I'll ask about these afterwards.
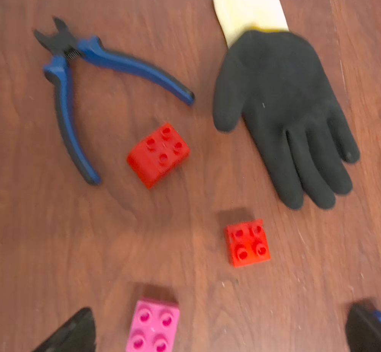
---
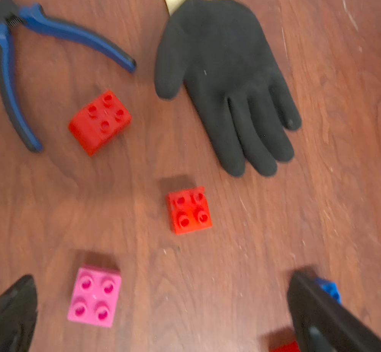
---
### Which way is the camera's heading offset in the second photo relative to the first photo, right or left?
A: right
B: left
A

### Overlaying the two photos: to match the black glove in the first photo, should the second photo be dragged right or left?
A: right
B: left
A

